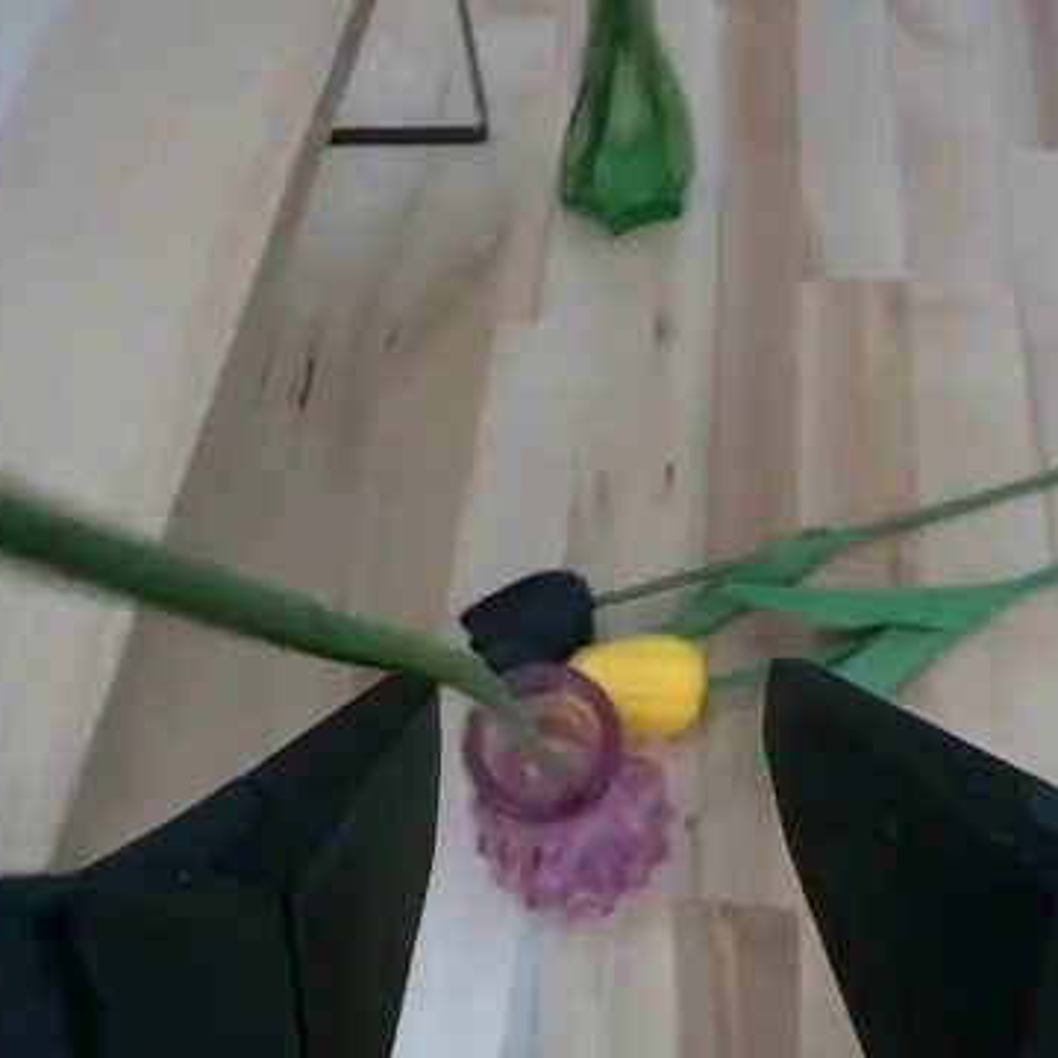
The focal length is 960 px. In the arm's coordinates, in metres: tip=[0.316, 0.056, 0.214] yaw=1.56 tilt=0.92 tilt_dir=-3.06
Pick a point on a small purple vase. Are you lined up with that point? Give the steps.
Small purple vase: pixel (574, 833)
Going straight down, the gripper lands at: (647, 977)
Offset right in the picture ≈ -0.016 m
Offset up in the picture ≈ 0.028 m
Picture right, in the arm's axes = (cos(yaw), sin(yaw)) = (cos(1.56), sin(1.56)) = (0.011, 1.000)
Picture up, in the arm's axes = (-sin(yaw), cos(yaw)) = (-1.000, 0.011)
Move = offset right × picture right + offset up × picture up = -0.016 × (0.011, 1.000) + 0.028 × (-1.000, 0.011) = (-0.028, -0.016) m
Target = tip + move = (0.316, 0.056) + (-0.028, -0.016) = (0.288, 0.040) m
Distance to move = √((-0.028)² + (-0.016)²) = 0.032 m
Lined up (within 0.02 m)? 0.032 ≥ 0.02, so no
